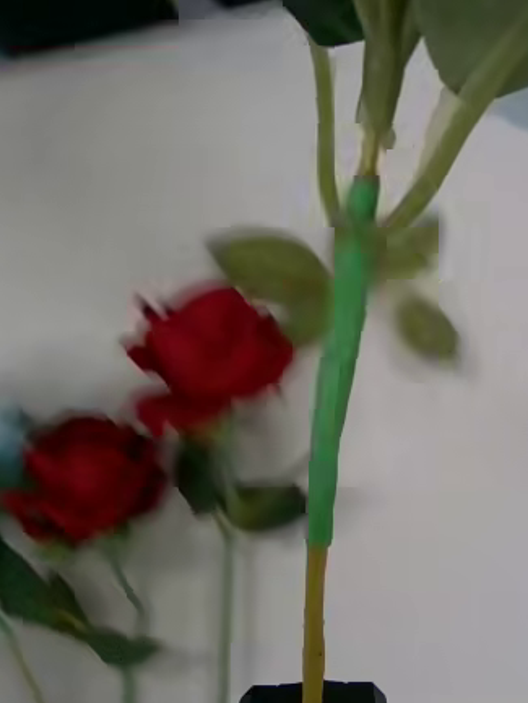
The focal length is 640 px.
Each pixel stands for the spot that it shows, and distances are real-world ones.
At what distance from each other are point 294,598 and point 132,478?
117 mm

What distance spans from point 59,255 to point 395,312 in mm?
228

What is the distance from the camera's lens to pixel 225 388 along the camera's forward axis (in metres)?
0.326

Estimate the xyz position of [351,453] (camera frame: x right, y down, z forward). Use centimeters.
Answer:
(5.0, 5.9, 36.3)

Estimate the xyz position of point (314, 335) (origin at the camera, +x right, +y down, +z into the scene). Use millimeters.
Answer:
(30, -9, 377)

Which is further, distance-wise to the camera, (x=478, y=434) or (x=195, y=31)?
(x=195, y=31)

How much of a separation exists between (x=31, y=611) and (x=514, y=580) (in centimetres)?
27.3

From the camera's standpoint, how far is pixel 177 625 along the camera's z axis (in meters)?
0.380

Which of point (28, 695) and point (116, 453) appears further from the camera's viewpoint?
point (28, 695)

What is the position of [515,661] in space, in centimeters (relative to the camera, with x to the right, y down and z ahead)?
(13.4, 16.5, 32.2)

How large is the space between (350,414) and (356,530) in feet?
0.216

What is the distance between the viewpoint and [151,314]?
0.347m

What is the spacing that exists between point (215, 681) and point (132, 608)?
0.067 metres

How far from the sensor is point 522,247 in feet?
1.149

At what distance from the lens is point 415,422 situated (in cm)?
35.5

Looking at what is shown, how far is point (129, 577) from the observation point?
1.290 feet

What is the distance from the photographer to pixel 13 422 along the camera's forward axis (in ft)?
1.296

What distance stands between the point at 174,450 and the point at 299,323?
0.355ft

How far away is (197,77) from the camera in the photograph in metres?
0.425

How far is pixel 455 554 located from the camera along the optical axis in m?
0.339
